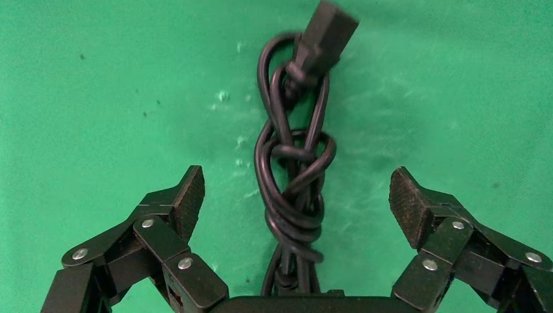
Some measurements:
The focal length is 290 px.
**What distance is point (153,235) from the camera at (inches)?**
~3.9 in

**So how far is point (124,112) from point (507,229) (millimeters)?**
~240 mm

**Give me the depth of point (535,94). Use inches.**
~6.2 in

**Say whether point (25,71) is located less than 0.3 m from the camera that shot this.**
Yes

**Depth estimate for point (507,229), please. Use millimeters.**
~174 mm

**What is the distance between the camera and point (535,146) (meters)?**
~0.163 m

